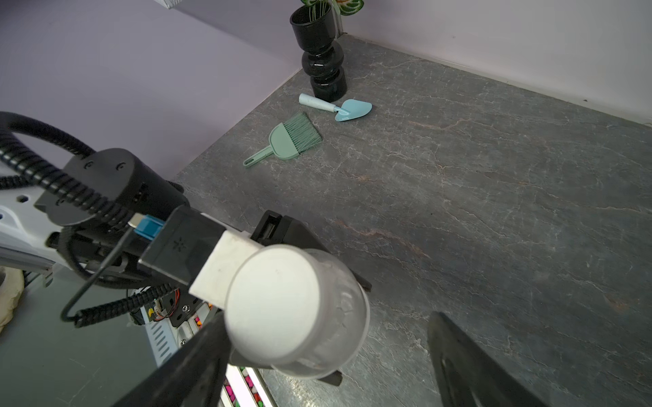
[INFO] lens-to-white cap distance: 8.7 centimeters.
[INFO] gripper-frame in-plane end effector move to the white cap: Left: 2.1 centimeters, up: 1.7 centimeters.
